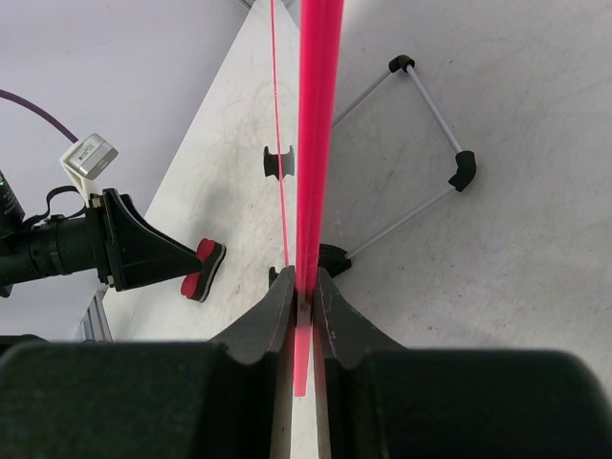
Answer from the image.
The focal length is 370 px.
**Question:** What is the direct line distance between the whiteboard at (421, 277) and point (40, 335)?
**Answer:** 84 centimetres

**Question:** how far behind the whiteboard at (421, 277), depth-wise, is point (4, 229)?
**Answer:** 11 centimetres

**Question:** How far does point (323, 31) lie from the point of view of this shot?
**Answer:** 6 centimetres

